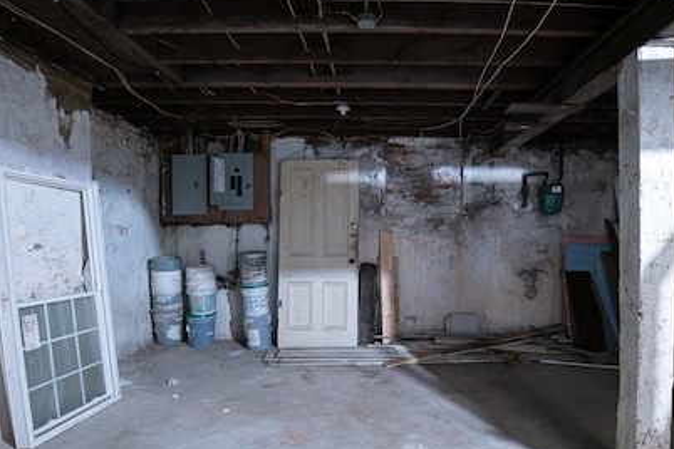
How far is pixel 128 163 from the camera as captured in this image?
461cm

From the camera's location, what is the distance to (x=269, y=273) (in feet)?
16.5

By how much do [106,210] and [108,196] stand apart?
13cm

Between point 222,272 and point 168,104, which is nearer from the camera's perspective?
point 168,104

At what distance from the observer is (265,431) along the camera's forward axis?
2.63 metres

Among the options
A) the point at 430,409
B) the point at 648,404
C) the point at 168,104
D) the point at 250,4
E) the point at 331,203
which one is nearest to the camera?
the point at 648,404

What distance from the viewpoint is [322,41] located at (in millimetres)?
2748

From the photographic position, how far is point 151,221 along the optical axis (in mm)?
4956

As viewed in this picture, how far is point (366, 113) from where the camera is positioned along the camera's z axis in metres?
4.16

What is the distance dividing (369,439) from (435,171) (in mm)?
3321

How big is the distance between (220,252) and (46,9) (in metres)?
3.08

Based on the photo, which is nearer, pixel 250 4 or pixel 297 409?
pixel 250 4

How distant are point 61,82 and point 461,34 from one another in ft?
9.34

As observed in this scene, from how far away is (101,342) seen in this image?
129 inches

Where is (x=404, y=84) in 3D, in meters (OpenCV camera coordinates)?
(0.51, -1.00, 3.11)

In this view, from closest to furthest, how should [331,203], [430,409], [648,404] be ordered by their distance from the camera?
1. [648,404]
2. [430,409]
3. [331,203]

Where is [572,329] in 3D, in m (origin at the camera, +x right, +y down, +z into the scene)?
(2.65, 1.18, 4.46)

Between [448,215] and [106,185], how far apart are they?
3.56 meters

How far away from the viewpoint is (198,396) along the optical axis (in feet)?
10.7

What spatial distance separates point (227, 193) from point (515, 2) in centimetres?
360

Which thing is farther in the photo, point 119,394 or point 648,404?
point 119,394

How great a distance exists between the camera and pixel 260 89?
3627mm

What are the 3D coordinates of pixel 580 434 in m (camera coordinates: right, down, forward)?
(1.53, 1.32, 2.45)
